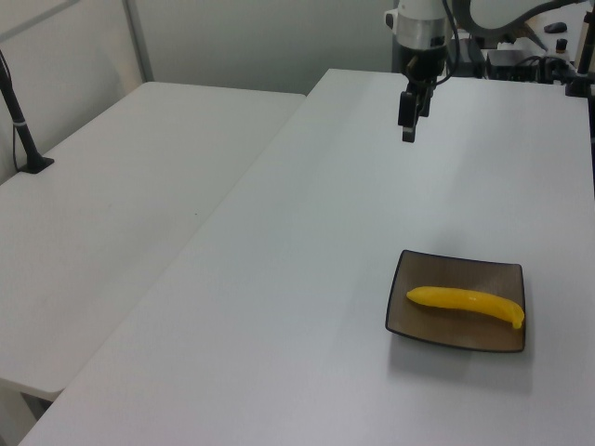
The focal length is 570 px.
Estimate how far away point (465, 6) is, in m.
0.773
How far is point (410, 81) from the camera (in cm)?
95.5
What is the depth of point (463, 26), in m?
0.803
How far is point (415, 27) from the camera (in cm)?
88.6
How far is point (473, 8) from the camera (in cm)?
76.6
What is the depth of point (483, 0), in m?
0.755
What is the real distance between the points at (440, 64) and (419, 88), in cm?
5.0
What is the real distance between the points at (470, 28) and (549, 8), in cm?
10.3
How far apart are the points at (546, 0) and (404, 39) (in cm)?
22.3
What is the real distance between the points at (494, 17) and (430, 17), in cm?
12.7
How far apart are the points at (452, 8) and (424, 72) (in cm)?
10.5
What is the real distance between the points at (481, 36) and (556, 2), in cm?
10.3
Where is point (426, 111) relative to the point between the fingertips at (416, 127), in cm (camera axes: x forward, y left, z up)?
2.0, -2.4, 3.3
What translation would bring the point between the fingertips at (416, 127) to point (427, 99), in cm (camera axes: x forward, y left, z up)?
0.4, -2.2, 5.2
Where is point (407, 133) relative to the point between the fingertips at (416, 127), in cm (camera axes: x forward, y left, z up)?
-5.1, 2.5, -1.8
